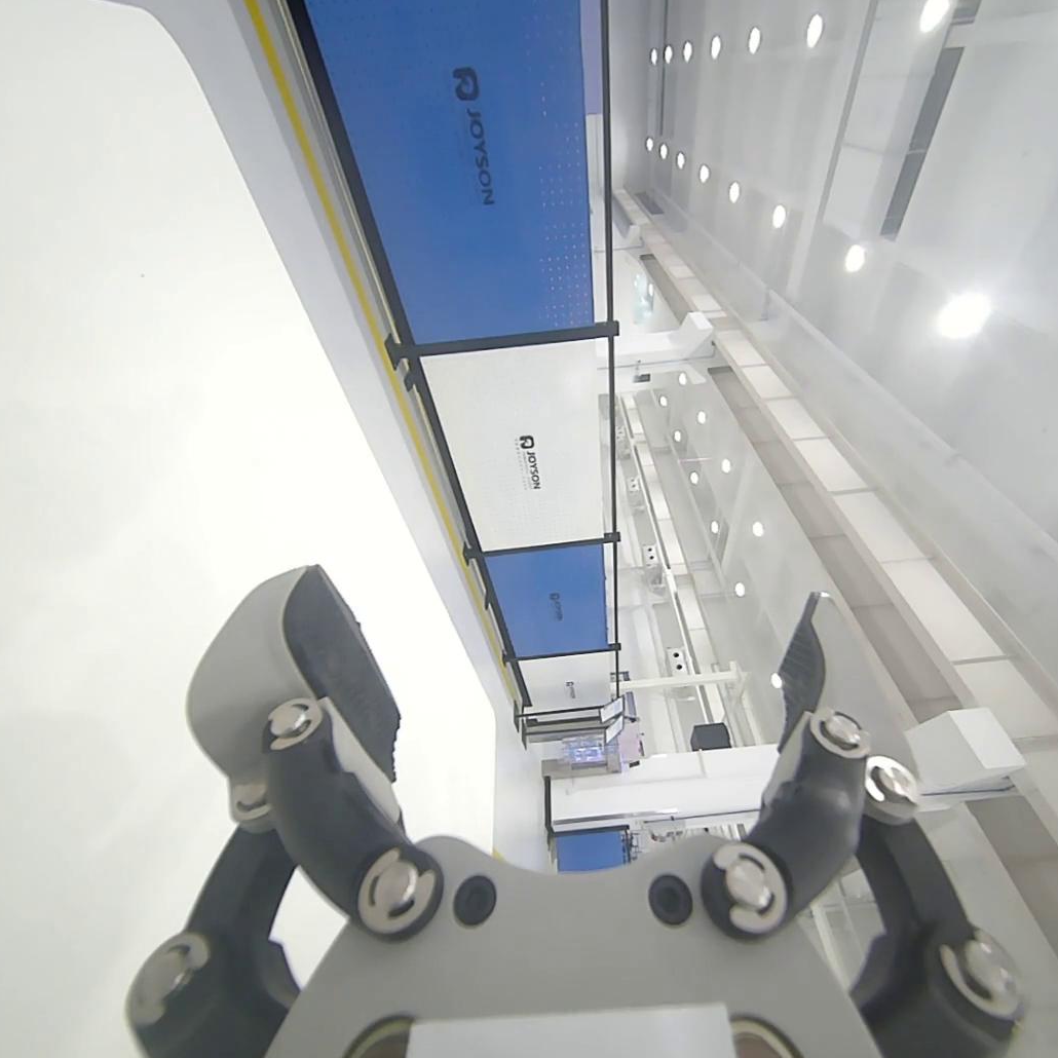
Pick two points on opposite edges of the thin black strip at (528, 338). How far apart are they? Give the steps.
Actual size ≈ 87.1 cm
Edge pixels: (398, 354), (618, 328)
Apparent size = √((618 - 398)² + (354 - 328)²) = 222 px
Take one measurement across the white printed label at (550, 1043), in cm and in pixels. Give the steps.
Actual size ≈ 3.4 cm
Edge pixels: (409, 1043), (731, 1043)
Apparent size = 731 - 409 = 322 px
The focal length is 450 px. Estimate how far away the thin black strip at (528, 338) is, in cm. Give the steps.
Distance from the camera = focal length · actual size / apparent size = 450 · 87.1 / 222 = 176.6 cm
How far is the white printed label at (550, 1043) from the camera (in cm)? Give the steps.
Distance from the camera = focal length · actual size / apparent size = 450 · 3.4 / 322 = 4.8 cm
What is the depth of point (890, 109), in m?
3.727
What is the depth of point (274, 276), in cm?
31.7
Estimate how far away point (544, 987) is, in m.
0.052
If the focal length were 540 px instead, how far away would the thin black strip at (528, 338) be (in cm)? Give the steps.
Distance from the camera = focal length · actual size / apparent size = 540 · 87.1 / 222 = 211.9 cm
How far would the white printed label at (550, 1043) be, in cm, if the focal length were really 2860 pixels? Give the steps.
Distance from the camera = focal length · actual size / apparent size = 2860 · 3.4 / 322 = 30.2 cm
